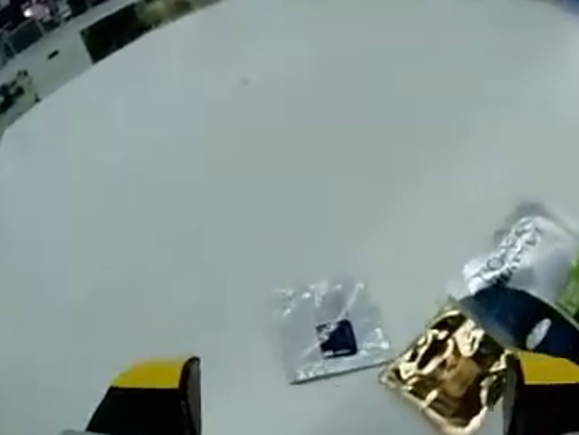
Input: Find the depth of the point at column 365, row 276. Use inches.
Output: 8.9in
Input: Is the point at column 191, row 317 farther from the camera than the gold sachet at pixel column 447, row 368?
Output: yes
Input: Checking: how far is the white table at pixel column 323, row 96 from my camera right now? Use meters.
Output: 0.380m
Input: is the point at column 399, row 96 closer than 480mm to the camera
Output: yes
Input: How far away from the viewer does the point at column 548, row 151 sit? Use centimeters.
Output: 25.6cm
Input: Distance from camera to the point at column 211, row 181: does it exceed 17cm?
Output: yes
